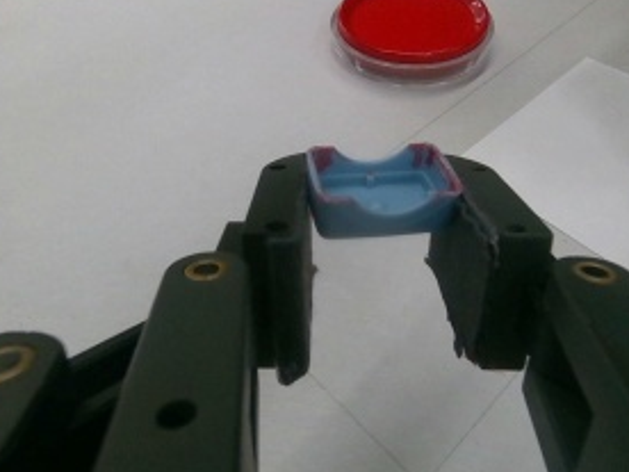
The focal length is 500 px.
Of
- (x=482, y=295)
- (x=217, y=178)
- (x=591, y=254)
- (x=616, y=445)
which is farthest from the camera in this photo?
(x=217, y=178)

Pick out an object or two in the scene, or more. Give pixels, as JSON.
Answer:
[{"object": "blue cap", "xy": [381, 194]}]

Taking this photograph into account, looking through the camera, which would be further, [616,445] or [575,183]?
[575,183]

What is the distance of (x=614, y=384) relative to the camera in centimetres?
5.4

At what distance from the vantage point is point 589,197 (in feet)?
0.611

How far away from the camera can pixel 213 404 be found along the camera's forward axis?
0.053 meters

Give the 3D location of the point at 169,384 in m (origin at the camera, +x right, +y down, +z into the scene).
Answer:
(-0.016, 0.017, 0.056)

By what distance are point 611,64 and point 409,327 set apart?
0.180 m

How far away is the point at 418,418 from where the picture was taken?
140mm

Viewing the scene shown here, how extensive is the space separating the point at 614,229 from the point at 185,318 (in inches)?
6.64

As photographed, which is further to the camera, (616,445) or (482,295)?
(482,295)

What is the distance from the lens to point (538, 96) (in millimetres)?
224

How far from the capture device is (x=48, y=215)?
197 mm

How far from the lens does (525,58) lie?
0.243 meters

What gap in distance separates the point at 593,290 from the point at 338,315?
0.100m

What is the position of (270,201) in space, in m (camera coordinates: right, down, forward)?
(-0.008, -0.006, 0.091)

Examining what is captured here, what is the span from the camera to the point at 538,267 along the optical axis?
3.12 inches

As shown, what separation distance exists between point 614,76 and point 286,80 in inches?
6.23
